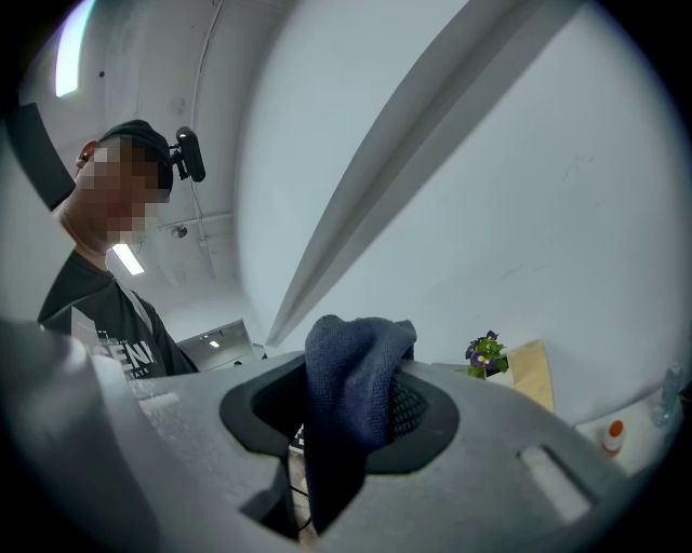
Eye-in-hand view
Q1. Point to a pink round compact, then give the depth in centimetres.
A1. Can't see any pink round compact

Q2. At which pixel can you see the cloth, and how far away, in centimetres?
A2. (x=351, y=378), 9 cm

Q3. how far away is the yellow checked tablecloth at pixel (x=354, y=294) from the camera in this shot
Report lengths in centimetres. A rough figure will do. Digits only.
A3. Not found

